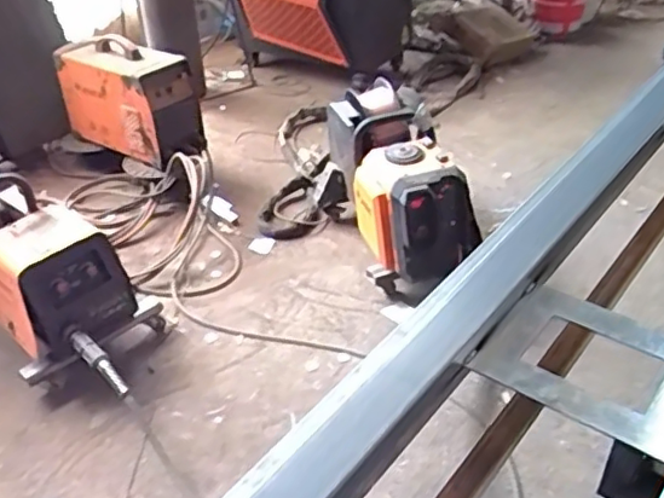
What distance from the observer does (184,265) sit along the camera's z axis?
2.075 metres

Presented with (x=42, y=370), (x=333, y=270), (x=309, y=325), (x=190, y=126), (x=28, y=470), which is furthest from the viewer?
(x=190, y=126)

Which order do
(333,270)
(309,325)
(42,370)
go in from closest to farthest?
(42,370) < (309,325) < (333,270)

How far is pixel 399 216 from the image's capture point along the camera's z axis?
1716 millimetres

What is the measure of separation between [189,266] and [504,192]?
0.995 metres

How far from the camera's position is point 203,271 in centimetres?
203.5

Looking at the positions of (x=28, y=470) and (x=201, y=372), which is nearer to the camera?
(x=28, y=470)

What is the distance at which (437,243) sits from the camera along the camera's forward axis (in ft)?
5.644

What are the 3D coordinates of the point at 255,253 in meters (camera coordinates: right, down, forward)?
(-0.227, 0.012, 2.122)

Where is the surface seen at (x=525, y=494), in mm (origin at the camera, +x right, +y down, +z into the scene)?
(380, 484, 1415)

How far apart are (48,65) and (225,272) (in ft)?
3.344

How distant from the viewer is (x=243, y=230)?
7.277 feet

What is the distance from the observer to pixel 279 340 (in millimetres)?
1799

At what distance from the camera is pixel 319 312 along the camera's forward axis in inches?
73.16

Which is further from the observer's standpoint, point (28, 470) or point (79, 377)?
point (79, 377)

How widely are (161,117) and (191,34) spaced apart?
0.653m

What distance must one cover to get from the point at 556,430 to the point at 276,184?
1.313m

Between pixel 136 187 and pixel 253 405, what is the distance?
0.995 metres

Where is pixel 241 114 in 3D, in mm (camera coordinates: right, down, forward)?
(-359, -534, 2827)

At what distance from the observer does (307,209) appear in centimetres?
223.5

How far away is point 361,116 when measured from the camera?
201.0 cm

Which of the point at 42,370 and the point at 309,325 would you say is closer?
the point at 42,370

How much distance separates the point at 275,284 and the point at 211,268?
193 millimetres
